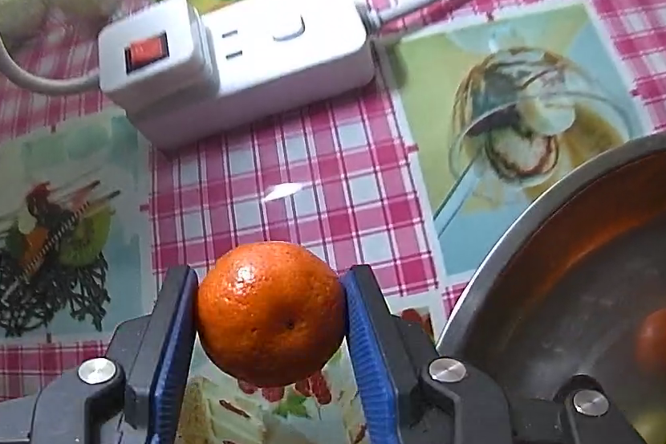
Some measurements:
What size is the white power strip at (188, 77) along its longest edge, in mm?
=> ~113 mm.
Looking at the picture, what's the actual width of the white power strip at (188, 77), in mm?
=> ~55 mm.
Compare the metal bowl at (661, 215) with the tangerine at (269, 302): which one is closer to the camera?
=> The tangerine.
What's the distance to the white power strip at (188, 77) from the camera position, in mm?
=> ~202 mm.
